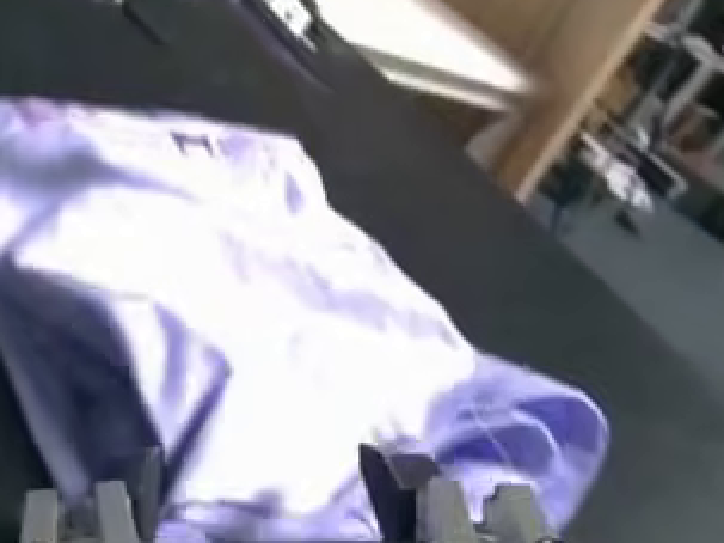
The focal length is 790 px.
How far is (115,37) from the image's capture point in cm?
57.3

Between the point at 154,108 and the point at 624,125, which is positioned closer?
the point at 154,108

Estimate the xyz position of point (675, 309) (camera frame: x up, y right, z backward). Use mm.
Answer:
(-159, 1260, -3479)

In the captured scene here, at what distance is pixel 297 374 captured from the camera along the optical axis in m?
0.273

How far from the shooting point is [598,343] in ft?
1.897

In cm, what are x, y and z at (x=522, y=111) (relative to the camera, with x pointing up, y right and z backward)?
(26.3, 25.6, -136.3)

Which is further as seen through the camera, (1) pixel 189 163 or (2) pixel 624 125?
(2) pixel 624 125

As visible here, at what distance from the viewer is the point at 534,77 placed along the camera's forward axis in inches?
53.83

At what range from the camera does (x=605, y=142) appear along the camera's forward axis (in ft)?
14.619

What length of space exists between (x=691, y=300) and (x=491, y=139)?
2.631 m

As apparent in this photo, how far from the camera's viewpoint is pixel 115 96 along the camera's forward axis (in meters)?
0.493

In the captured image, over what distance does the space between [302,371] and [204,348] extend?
0.117 ft

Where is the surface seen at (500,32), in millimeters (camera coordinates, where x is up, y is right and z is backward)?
(492, 277, -1699)

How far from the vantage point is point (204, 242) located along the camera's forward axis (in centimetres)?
30.8

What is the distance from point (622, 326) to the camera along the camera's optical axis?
62.4 centimetres

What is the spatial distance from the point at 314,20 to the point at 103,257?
0.364 ft

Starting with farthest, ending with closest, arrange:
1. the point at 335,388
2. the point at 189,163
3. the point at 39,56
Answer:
the point at 39,56 → the point at 189,163 → the point at 335,388

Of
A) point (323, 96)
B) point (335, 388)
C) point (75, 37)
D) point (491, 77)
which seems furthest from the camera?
point (491, 77)

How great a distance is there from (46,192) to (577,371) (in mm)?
358

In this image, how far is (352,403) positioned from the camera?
0.937 feet

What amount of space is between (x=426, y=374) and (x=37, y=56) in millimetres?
335

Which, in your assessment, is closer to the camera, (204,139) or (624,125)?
(204,139)

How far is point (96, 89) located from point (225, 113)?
10.5cm
